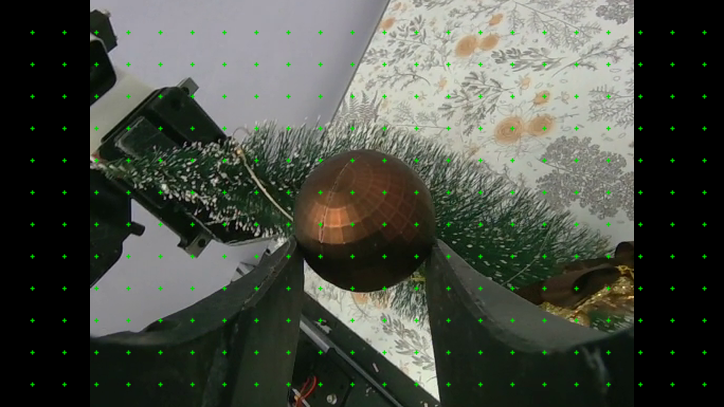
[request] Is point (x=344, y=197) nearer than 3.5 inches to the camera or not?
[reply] no
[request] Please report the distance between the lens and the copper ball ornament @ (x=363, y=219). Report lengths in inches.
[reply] roughly 4.9 inches
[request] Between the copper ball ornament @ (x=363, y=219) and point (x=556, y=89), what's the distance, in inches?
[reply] roughly 18.5 inches
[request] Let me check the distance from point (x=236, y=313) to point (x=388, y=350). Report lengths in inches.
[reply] roughly 19.5 inches
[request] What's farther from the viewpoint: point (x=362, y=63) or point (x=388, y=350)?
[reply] point (x=362, y=63)
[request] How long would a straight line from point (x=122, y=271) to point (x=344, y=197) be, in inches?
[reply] roughly 29.4 inches
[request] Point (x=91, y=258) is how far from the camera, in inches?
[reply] roughly 13.2 inches
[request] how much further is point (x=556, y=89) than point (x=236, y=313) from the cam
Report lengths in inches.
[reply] roughly 16.5 inches
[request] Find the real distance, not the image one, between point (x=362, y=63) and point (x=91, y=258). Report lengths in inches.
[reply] roughly 24.0 inches
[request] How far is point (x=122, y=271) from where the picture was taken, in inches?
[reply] roughly 28.9 inches
